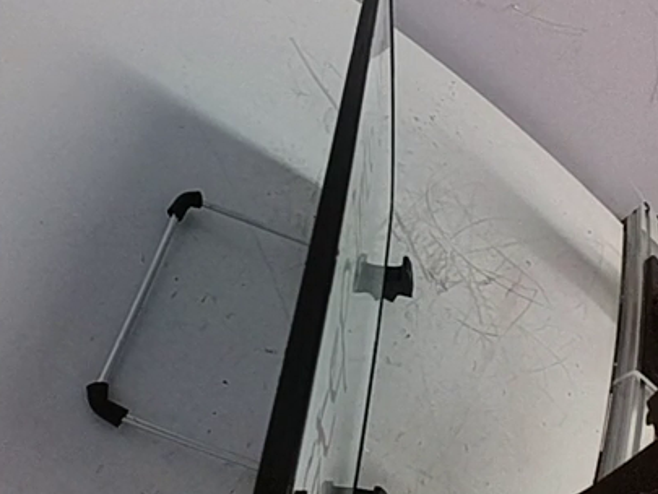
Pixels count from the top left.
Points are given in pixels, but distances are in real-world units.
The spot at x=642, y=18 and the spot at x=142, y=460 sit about 67cm from each other.
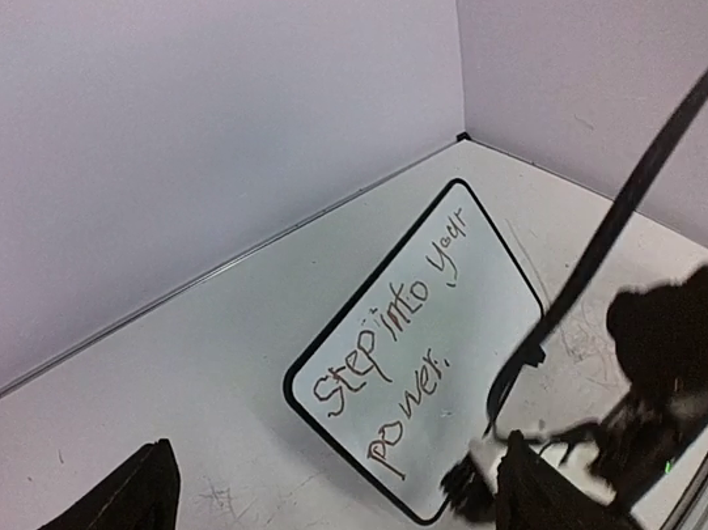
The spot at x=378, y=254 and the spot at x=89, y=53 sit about 53cm from each other.
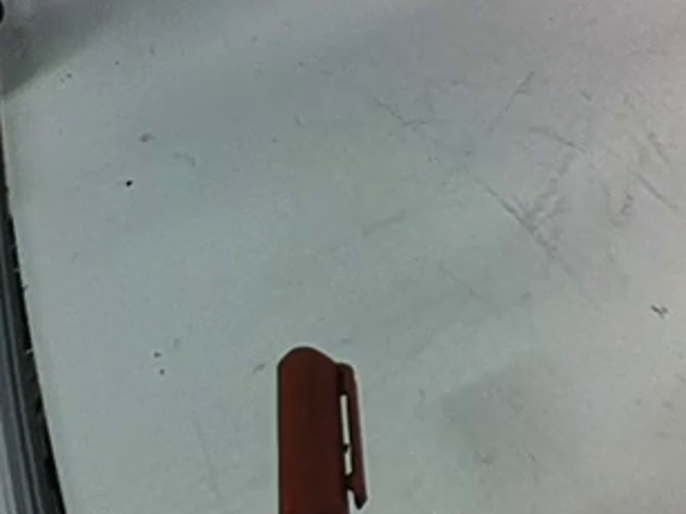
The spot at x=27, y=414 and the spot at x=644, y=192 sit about 23cm from each other.
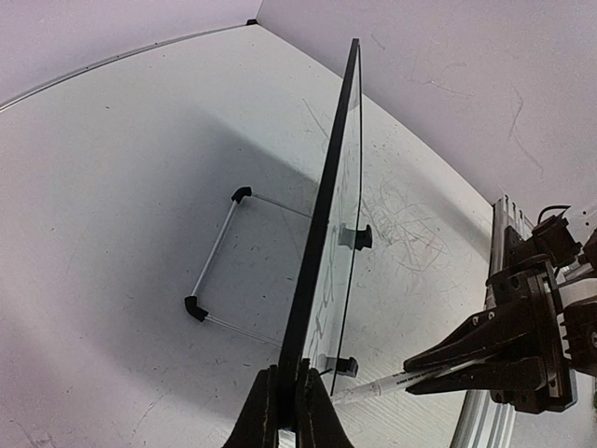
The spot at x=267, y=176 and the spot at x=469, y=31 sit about 51cm from each other.
